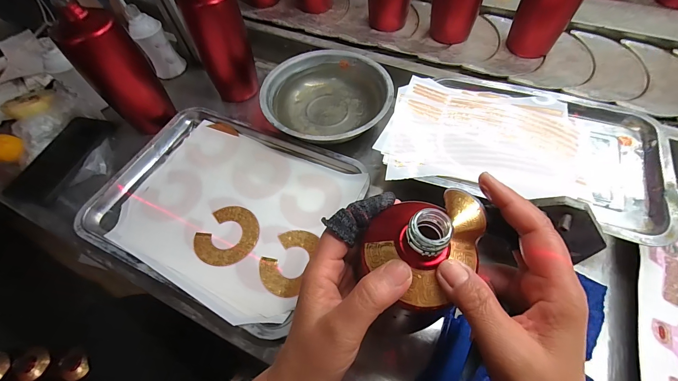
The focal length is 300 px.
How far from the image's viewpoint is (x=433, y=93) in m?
0.453

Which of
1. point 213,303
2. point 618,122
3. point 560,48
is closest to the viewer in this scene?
point 213,303

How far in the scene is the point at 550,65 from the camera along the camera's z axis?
0.515m

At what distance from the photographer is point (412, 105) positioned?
17.05 inches

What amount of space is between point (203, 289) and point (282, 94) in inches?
12.59

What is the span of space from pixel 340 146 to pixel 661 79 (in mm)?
525

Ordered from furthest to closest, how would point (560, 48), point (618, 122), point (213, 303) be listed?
point (560, 48)
point (618, 122)
point (213, 303)

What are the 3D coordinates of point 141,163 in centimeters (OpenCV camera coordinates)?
(-30.3, -4.1, 46.6)

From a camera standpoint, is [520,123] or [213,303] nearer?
[213,303]

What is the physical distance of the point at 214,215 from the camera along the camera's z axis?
1.371ft

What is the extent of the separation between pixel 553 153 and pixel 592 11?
0.393 metres

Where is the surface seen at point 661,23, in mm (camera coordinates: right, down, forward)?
(566, -293, 532)

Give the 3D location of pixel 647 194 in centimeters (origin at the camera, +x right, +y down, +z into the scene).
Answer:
(35.4, 0.5, 34.8)

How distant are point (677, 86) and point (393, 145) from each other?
0.473m

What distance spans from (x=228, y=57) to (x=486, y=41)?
46.0 cm

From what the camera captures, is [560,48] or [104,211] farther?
[560,48]

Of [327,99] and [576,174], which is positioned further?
[327,99]

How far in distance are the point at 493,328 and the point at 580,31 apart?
63.9cm

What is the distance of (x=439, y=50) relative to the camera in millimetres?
547

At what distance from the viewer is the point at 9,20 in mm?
831

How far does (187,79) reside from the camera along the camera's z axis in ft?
1.988

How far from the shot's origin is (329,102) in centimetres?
51.8

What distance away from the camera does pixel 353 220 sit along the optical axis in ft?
0.736
